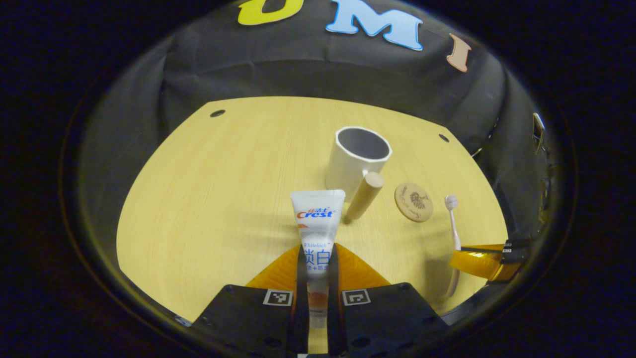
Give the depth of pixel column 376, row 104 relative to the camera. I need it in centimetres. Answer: 59.1 cm
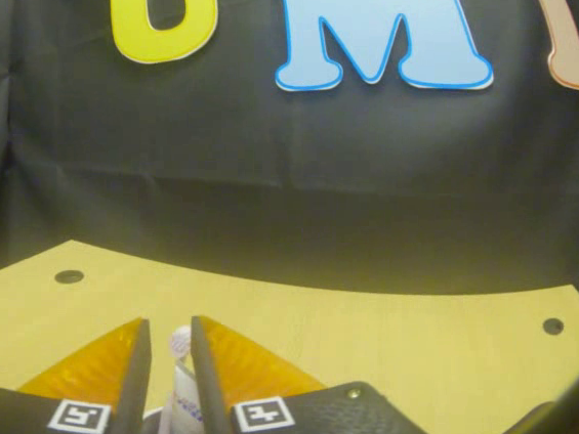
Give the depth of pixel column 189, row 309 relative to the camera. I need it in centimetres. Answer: 47.6 cm
